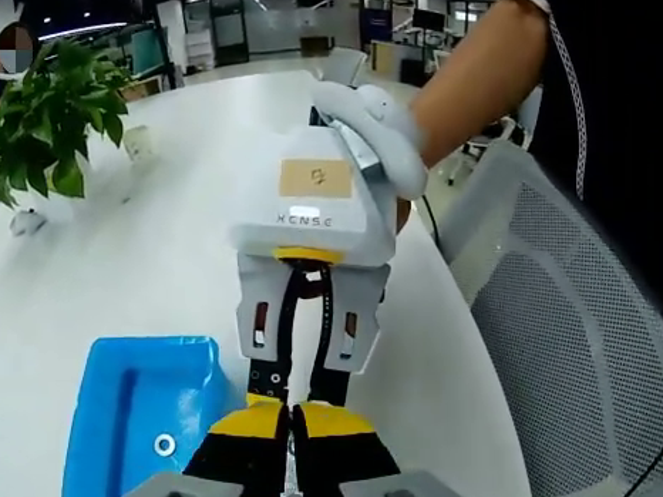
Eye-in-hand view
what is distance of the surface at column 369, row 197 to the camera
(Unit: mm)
It's 109 mm away.
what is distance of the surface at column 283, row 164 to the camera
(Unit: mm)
It's 109 mm away.
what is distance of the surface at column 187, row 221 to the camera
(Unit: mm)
It's 404 mm away.
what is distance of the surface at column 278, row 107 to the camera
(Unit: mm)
It's 833 mm away.
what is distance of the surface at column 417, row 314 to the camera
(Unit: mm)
It's 297 mm away.
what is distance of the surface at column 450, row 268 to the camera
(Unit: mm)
It's 387 mm away.
